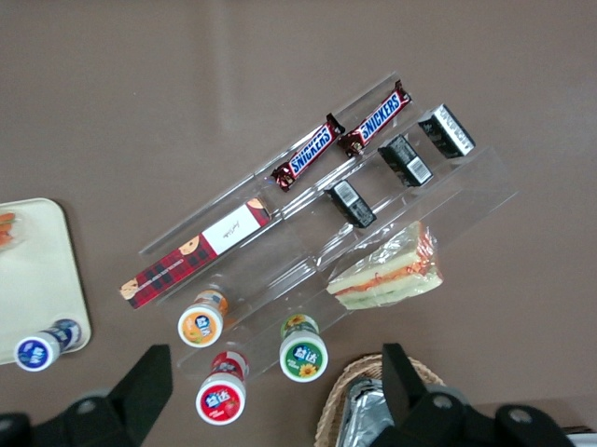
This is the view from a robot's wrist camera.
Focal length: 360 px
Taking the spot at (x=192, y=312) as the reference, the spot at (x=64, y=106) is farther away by 5.1 in.
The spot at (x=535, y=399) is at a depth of 26.9 in.
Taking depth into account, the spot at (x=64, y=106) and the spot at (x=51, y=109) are 0.8 in apart.
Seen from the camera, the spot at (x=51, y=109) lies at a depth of 23.0 in.
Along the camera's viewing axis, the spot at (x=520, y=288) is 26.1 in out.
